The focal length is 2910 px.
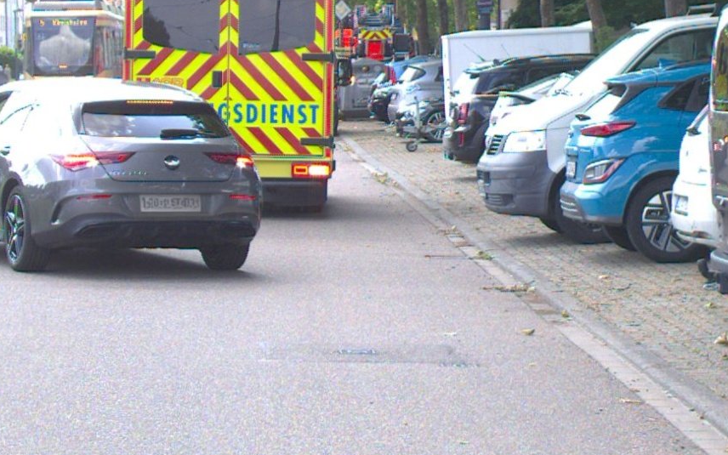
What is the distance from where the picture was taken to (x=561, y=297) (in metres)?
20.5

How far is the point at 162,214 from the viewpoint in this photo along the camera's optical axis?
21.2 meters

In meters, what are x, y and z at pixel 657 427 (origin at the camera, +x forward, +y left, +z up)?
(12.99, -1.31, -0.88)

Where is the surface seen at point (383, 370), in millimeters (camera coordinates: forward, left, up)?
(15101, -104, -735)

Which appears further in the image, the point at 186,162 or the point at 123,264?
the point at 123,264

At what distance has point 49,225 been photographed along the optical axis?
21.7 m

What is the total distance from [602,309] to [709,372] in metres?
3.86

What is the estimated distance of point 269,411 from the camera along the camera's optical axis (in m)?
13.2

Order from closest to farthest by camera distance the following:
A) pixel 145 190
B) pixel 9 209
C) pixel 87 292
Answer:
pixel 87 292 → pixel 145 190 → pixel 9 209

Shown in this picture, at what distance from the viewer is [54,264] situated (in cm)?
2157

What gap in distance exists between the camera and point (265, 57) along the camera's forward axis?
29737 mm

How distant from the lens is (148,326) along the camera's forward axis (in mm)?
17360

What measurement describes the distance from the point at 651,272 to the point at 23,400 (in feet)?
30.6

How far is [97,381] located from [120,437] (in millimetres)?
2137

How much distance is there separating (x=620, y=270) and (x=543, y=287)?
1.37 metres

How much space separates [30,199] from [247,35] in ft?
25.8

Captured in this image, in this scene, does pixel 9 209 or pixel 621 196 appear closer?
pixel 621 196

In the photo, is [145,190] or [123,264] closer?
[145,190]

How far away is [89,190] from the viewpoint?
832 inches

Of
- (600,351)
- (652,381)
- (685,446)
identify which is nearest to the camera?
(685,446)

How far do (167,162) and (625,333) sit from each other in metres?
5.08

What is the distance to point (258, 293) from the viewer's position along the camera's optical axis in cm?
2016

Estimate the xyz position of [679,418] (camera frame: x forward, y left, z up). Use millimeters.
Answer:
(13340, -1437, -864)
